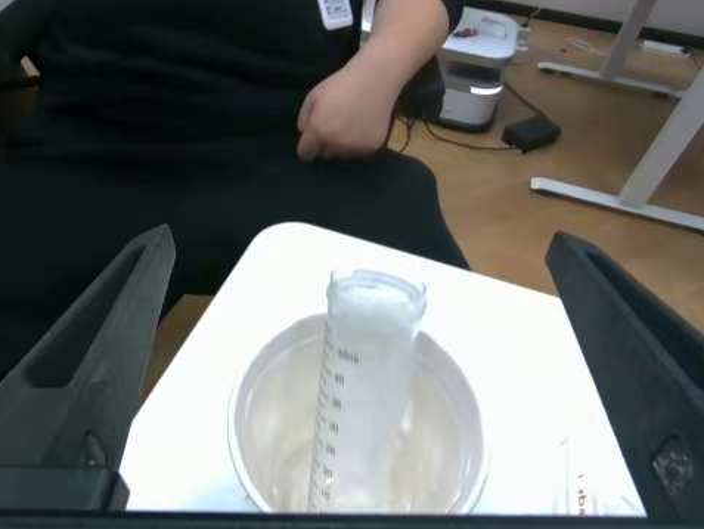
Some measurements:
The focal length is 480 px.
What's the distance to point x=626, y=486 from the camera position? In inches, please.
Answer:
8.8 inches, roughly.
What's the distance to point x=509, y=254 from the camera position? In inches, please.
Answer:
53.7 inches, roughly.
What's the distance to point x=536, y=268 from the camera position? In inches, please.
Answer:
52.8 inches, roughly.
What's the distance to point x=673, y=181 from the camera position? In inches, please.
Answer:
67.2 inches, roughly.
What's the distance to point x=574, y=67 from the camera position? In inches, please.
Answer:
87.8 inches, roughly.
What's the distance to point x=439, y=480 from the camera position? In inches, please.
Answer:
5.8 inches, roughly.
